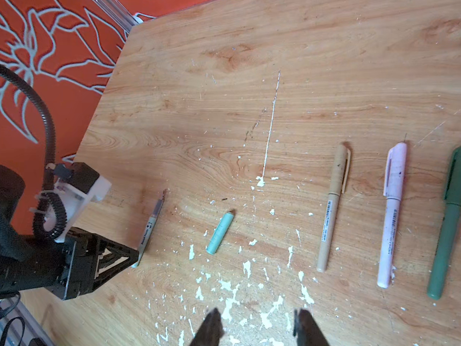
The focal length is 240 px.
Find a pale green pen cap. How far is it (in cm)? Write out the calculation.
Location: (220, 234)
Edge pixels: (209, 253), (230, 211)
Size in the image = √((230 − 209)² + (253 − 211)²) = 47 px
Real size ≈ 6.1 cm
Distance = focal length × real size / size in the image = 240 × 6.1 / 47 = 31.1 cm
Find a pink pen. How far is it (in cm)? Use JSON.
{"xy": [392, 216], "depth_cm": 23.9}
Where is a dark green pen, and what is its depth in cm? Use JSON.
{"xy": [451, 219], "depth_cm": 21.7}
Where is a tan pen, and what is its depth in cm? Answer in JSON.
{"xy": [331, 207], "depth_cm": 26.9}
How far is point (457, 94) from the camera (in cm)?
25.3
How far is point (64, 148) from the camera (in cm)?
64.5
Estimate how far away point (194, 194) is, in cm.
38.7
